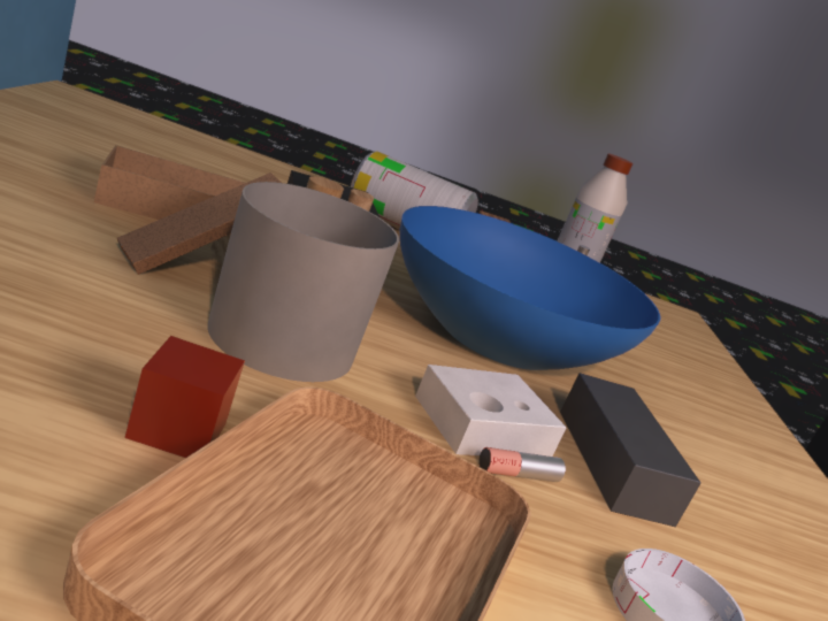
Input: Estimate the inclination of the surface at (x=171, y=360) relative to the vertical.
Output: 90°
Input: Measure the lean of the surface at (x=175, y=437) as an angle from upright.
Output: 0°
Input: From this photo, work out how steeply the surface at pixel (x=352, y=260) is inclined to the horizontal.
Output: 89°
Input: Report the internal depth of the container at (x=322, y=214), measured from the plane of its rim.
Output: 8.7 cm
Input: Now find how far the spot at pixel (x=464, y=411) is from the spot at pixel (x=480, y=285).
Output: 10.8 cm
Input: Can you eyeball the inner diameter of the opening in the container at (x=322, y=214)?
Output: 9.5 cm
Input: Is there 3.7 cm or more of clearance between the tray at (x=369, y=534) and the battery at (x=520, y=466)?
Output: no
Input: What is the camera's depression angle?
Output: 20°
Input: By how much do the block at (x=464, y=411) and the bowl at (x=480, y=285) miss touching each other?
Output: 2.8 cm
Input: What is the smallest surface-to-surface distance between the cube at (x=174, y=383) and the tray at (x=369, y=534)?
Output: 0.4 cm
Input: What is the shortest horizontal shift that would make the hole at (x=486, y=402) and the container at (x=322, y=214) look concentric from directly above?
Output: 13.5 cm
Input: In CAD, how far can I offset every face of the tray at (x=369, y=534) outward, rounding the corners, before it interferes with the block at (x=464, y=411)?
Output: 3.3 cm
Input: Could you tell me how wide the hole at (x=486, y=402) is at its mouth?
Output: 2.2 cm
